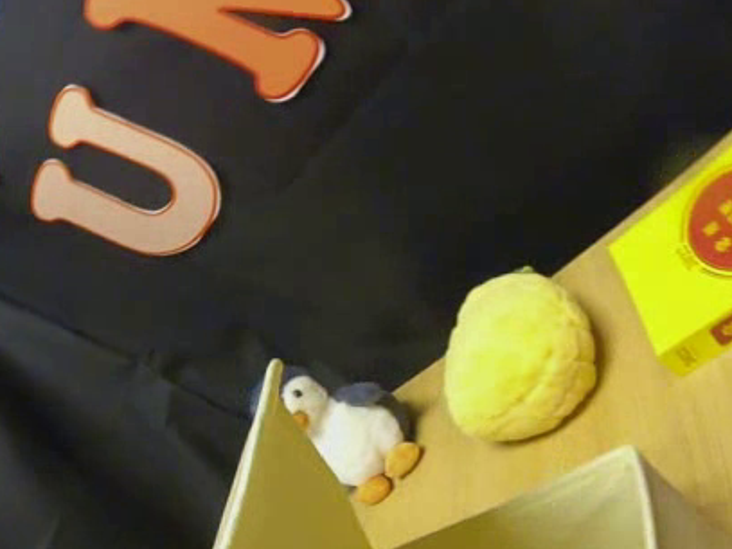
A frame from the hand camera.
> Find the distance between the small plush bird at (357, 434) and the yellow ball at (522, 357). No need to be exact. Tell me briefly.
About 28 centimetres, straight-line.
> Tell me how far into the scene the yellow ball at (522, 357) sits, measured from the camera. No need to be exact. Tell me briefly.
Close to 51 centimetres.
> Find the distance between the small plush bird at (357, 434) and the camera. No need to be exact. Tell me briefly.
Roughly 70 centimetres.
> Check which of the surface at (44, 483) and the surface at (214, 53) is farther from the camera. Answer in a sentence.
The surface at (44, 483) is further away.
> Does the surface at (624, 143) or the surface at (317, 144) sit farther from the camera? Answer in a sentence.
That's the surface at (317, 144).
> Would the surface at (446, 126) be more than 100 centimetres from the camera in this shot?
No
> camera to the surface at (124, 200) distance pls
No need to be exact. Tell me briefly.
Close to 90 centimetres.
